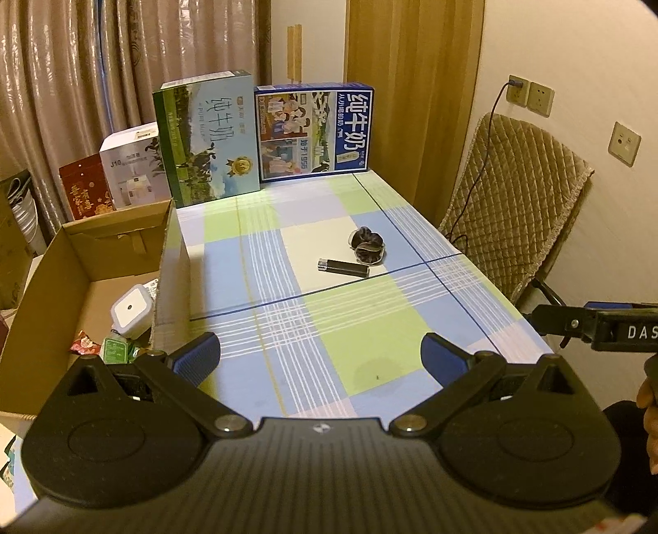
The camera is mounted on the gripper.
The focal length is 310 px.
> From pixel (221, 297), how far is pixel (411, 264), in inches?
12.5
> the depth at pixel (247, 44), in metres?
1.168
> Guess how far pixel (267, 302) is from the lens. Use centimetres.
44.5
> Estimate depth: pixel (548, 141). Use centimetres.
62.4
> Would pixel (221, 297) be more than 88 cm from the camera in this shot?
No.
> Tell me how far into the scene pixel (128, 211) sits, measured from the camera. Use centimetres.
39.5
